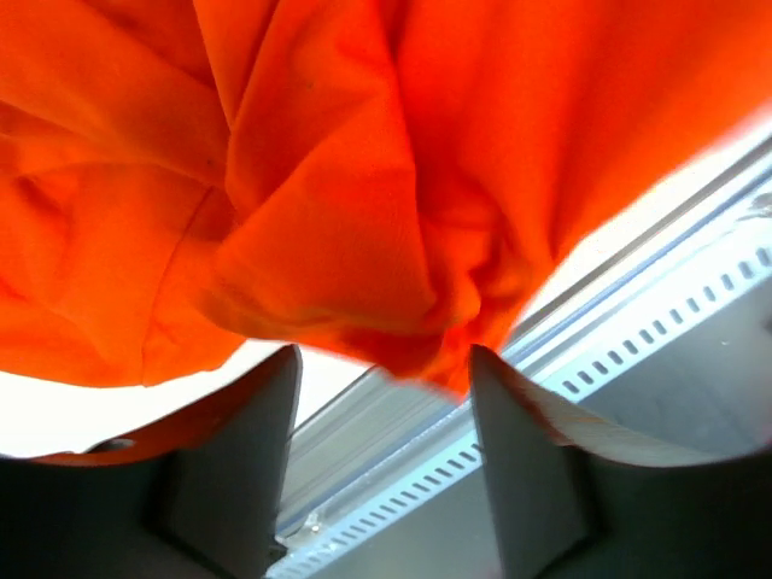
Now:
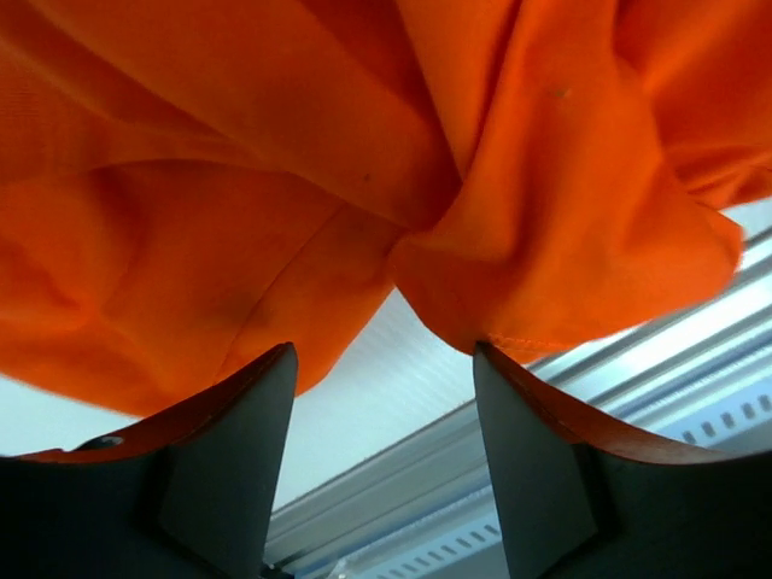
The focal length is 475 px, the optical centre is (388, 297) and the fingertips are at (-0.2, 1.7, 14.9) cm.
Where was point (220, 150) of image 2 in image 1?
[101, 151]
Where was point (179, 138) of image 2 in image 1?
[70, 144]
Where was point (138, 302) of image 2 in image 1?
[74, 291]
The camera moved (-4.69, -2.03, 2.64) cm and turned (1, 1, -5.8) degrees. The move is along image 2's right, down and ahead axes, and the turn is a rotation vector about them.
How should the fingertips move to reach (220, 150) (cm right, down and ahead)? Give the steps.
Same point in image 1: (101, 151)
Lens distortion: small
Without the rotation = (101, 151) rotated by (-1, -1, 5.8) degrees = (107, 130)
Disparity in x = 107 - 220 = -113 px
Pixels from centre = 107 - 388 = -281 px
Depth = (focal length * move right - pixels from centre * move ahead) / disparity = (475 * (-4.69) - (-281) * 2.64) / (-113) = (-2227.75 - (-741.84)) / (-113) = -1485.91 / (-113) = 13.1 cm
Right of the camera = (x - centre x) * depth / focal length = (220 - 388) * 13.1 / 475 = -4.6 cm
Down from the camera = (y - centre y) * depth / focal length = (150 - 297) * 13.1 / 475 = -4.1 cm
From the fingertips = (right, down, depth) - fingertips = (-4.6, -4.1, 13.1) - (-0.2, 1.7, 14.9) = (-4.4, -5.8, -1.8) cm
Between the fingers? no
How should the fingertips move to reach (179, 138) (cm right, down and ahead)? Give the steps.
Same point in image 1: (70, 144)
Lens distortion: small
Without the rotation = (70, 144) rotated by (-1, -1, 5.8) degrees = (77, 120)
Disparity in x = 77 - 179 = -102 px
Pixels from centre = 77 - 388 = -311 px
Depth = (focal length * move right - pixels from centre * move ahead) / disparity = (475 * (-4.69) - (-311) * 2.64) / (-102) = (-2227.75 - (-821.04)) / (-102) = -1406.71 / (-102) = 13.8 cm
Right of the camera = (x - centre x) * depth / focal length = (179 - 388) * 13.8 / 475 = -6.1 cm
Down from the camera = (y - centre y) * depth / focal length = (138 - 297) * 13.8 / 475 = -4.6 cm
From the fingertips = (right, down, depth) - fingertips = (-6.1, -4.6, 13.8) - (-0.2, 1.7, 14.9) = (-5.9, -6.3, -1.1) cm
Between the fingers? no
